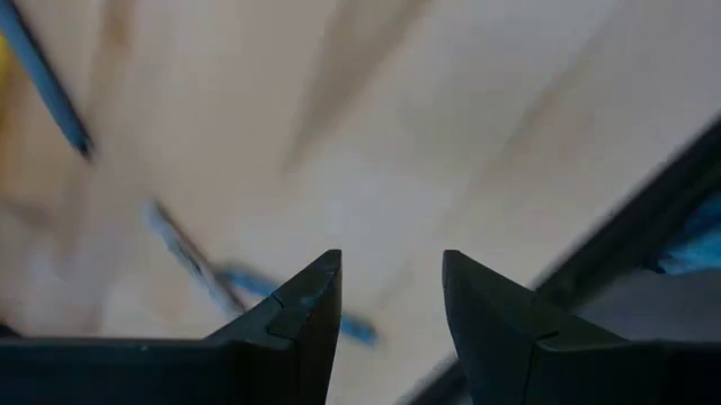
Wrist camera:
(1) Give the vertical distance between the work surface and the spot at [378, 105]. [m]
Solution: Its height is 0.000 m.
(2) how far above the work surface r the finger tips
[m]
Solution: The tips are 0.055 m up.
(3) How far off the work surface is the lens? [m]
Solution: The camera is at 0.148 m.
